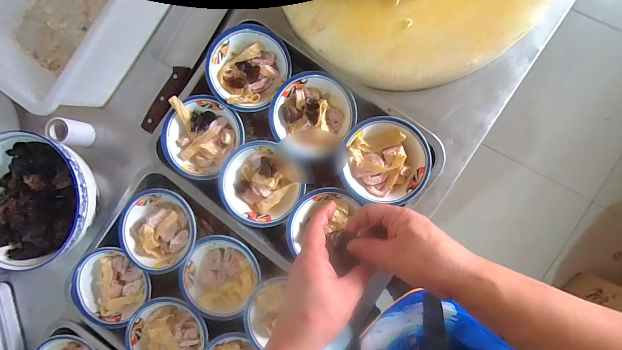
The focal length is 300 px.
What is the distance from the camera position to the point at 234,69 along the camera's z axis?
0.468 m

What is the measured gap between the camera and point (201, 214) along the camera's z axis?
19.73 inches

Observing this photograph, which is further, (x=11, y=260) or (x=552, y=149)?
(x=552, y=149)

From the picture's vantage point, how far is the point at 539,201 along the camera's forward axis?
1.108 meters

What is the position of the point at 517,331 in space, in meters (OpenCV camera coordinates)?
(0.181, 0.137, 0.262)

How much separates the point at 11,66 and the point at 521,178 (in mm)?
1436

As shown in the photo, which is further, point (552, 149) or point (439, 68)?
point (552, 149)

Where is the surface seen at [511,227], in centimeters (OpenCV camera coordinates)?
(77.1, 20.1, 114.1)

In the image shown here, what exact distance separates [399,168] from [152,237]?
397 mm

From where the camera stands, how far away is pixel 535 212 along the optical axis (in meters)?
1.116

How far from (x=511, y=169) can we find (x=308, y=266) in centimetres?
113.0

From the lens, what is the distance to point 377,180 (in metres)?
0.445

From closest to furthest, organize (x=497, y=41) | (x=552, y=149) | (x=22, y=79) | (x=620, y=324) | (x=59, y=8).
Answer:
(x=620, y=324)
(x=497, y=41)
(x=22, y=79)
(x=59, y=8)
(x=552, y=149)

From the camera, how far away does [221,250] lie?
480mm

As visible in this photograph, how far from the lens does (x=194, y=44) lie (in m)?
0.525

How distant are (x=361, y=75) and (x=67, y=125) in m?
0.474

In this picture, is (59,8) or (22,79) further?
(59,8)

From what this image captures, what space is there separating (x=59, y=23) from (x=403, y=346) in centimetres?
83.4

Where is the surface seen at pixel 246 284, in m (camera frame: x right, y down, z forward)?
(-0.098, 0.165, 0.450)

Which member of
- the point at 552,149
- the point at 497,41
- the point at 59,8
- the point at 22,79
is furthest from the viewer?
the point at 552,149

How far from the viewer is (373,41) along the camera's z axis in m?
0.415

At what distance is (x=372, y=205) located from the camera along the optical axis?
347mm

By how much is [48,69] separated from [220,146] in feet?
1.188
